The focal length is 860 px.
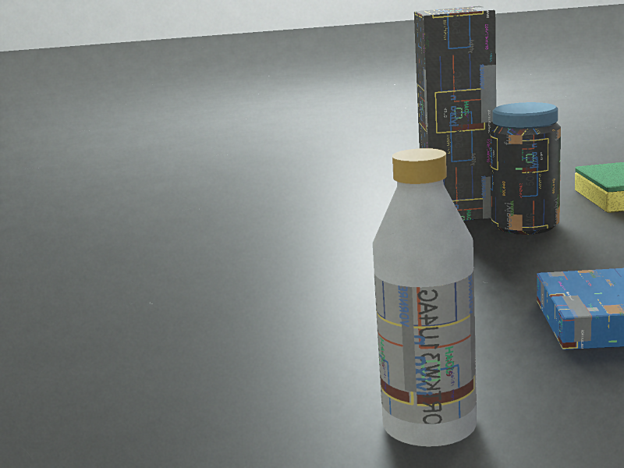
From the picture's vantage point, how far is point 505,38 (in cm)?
253.0

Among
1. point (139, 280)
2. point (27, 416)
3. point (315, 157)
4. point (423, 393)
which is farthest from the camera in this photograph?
point (315, 157)

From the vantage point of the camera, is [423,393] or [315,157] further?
[315,157]

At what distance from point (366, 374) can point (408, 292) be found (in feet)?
0.451

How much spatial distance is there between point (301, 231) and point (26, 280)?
0.283 m

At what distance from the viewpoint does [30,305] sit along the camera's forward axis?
77.7 cm

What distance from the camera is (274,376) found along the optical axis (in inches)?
23.99

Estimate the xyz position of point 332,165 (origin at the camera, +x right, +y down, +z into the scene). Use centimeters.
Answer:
(2.9, -9.4, 119.5)

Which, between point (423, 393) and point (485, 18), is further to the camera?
point (485, 18)

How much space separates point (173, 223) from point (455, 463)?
0.570 metres

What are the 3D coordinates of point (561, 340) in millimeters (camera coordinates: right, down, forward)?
(177, 76, 613)

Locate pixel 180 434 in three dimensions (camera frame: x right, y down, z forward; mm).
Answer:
(-83, 126, 545)

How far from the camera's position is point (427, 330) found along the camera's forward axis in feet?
1.595

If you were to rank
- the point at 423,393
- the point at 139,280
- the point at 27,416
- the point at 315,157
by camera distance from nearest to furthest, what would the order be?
the point at 423,393 → the point at 27,416 → the point at 139,280 → the point at 315,157

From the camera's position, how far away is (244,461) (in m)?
0.509

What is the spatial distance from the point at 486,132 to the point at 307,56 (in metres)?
1.657

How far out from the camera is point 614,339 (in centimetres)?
60.9

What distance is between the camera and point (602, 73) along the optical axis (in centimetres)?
177.6

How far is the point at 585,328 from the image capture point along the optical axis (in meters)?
0.607

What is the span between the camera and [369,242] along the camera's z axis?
872 millimetres

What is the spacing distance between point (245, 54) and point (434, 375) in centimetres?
226.2

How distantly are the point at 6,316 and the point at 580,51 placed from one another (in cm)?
173.2

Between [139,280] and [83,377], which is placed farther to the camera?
[139,280]
